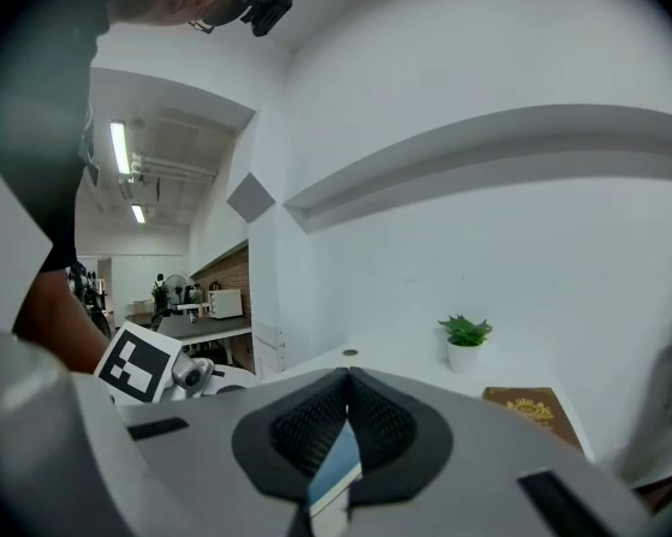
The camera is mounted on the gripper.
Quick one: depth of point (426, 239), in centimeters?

Its depth is about 60.2 cm.

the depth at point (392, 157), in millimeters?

Maybe 591 mm.

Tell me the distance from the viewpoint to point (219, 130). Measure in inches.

I'd say 74.8 in.

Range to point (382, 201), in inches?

Its depth is about 28.5 in.

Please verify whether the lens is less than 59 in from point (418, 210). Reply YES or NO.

YES

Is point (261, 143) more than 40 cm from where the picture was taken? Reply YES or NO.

YES

